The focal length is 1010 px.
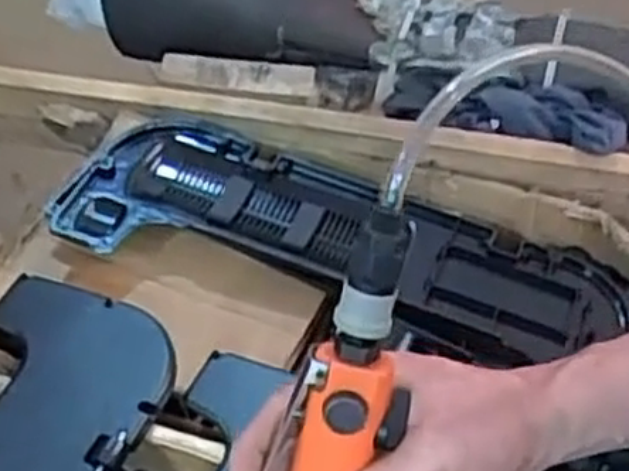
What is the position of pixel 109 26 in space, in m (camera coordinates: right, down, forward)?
(-0.232, -0.237, 1.192)

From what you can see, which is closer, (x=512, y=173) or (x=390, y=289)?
(x=390, y=289)

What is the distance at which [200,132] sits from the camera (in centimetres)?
96.9

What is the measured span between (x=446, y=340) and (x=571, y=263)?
141 millimetres

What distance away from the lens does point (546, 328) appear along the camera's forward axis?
828 mm

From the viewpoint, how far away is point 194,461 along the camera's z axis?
735mm

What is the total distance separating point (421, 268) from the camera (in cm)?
85.4

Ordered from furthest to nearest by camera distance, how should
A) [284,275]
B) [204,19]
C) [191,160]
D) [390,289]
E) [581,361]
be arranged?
[204,19], [191,160], [284,275], [581,361], [390,289]

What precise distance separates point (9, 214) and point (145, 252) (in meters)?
1.371

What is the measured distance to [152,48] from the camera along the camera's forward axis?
1.193 metres

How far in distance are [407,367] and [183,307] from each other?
431mm

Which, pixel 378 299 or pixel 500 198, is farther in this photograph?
pixel 500 198

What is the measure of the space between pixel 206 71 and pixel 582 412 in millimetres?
730

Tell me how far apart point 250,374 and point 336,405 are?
315 mm

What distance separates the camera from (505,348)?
820mm

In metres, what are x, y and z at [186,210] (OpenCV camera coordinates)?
(-0.112, -0.022, 0.902)

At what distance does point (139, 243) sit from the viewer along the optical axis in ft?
2.922

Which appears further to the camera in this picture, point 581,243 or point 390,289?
point 581,243

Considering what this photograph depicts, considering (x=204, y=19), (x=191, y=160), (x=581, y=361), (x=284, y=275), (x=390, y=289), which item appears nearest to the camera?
(x=390, y=289)

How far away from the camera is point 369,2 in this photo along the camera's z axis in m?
1.046

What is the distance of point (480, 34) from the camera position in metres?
0.993

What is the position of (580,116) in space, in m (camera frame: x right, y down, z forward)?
(0.237, -0.106, 0.898)

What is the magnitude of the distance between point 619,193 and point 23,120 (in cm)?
61.6
